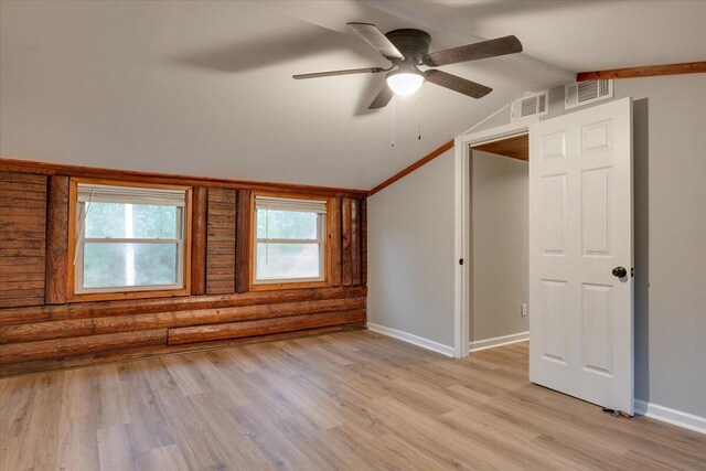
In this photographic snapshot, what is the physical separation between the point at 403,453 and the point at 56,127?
3.34 metres

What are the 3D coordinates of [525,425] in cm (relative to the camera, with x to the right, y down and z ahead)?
(109, 120, 250)

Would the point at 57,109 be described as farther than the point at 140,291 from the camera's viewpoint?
No

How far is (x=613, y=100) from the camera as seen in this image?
9.21 ft

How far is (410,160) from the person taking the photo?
448 centimetres

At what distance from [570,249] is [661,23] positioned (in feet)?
4.94

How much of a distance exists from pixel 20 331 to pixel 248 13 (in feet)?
10.7

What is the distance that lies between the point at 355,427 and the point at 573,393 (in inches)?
66.0

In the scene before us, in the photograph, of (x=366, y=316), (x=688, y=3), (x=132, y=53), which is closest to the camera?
(x=688, y=3)

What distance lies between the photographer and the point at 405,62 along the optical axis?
2258mm

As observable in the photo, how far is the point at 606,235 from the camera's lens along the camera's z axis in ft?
9.06

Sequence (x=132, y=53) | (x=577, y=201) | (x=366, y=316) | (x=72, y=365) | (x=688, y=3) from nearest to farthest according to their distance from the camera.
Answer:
(x=688, y=3), (x=132, y=53), (x=577, y=201), (x=72, y=365), (x=366, y=316)

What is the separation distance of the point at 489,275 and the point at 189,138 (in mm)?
3334

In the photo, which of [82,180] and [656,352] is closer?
[656,352]

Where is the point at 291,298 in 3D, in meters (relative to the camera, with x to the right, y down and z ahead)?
(-0.73, 0.75, 4.75)

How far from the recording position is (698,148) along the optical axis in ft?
8.12

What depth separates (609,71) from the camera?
112 inches

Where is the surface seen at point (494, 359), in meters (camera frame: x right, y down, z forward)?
(1.41, 1.23, 3.94)

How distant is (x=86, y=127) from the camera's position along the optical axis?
10.1ft

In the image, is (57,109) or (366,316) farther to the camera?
(366,316)

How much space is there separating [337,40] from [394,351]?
120 inches

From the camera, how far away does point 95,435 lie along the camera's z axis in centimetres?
235

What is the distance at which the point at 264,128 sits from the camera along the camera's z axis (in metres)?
3.47
